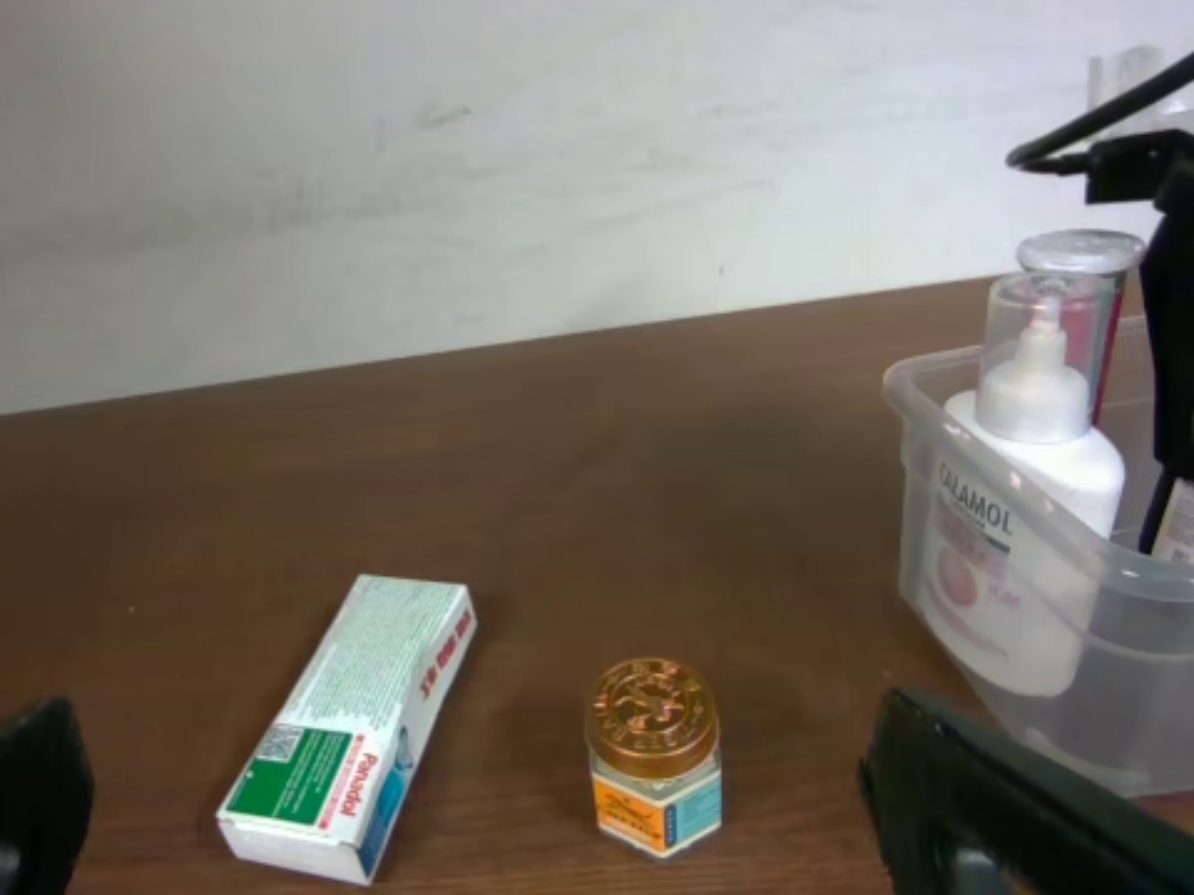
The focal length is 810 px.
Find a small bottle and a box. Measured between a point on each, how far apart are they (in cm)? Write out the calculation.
Small bottle: at (1011, 597), depth ~ 25.7 cm
Box: at (309, 811), depth ~ 25.8 cm
Gap across the image ~ 23.5 cm
Depth gap = 25.8 - 25.7 = 0.1 cm
Straight-line distance = sqrt(gap across the image**2 + depth gap**2) = sqrt(23.5**2 + 0.1**2) = 23.5 cm
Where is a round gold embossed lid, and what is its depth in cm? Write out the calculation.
Position in the image: (650, 709)
Edges: (588, 719), (717, 719)
Apparent span = 717 - 588 = 129 px
Physical span ~ 3.8 cm
Distance = focal length * physical span / apparent span = 810 * 3.8 / 129 = 23.9 cm
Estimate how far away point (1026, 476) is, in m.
0.235
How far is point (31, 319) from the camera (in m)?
0.631
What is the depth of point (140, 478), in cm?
53.4
